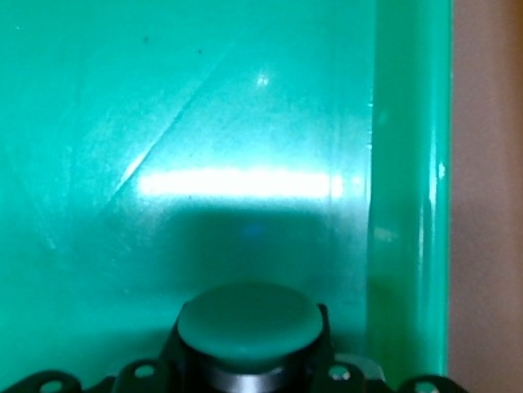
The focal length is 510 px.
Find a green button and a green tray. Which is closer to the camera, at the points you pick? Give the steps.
Green button: pixel (249, 325), depth ~ 13.1 cm
Green tray: pixel (158, 53), depth ~ 18.6 cm
Compare the depths: 13.1 < 18.6
Closer to the camera: green button
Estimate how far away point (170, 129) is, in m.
0.183
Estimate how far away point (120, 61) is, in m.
0.185
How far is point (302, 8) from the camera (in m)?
0.191
